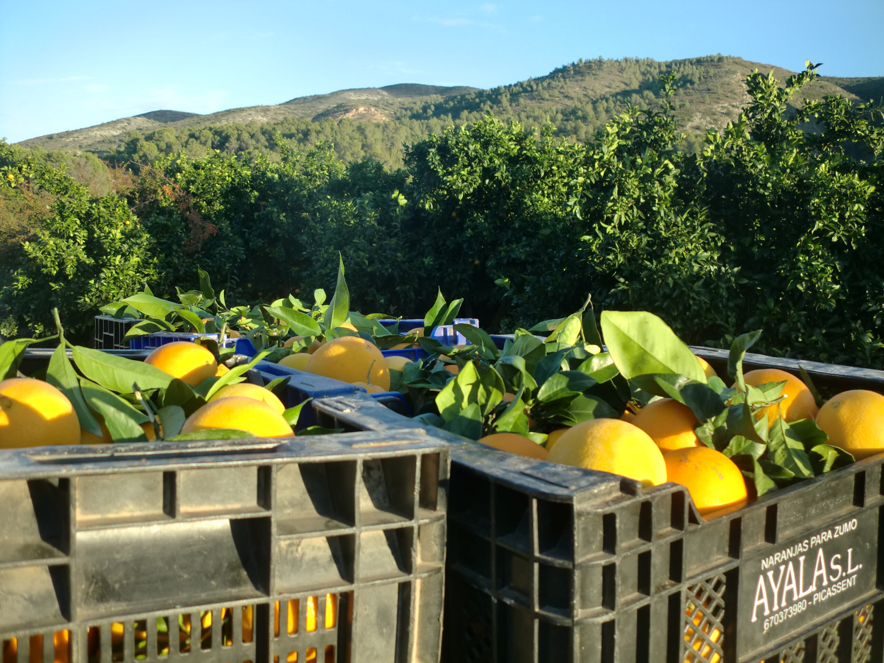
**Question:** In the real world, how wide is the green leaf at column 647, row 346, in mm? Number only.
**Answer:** 52

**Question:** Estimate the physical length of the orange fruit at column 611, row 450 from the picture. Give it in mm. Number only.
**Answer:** 76

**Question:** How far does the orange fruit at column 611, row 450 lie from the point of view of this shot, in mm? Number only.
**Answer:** 708

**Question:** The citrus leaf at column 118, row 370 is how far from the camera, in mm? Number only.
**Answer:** 807

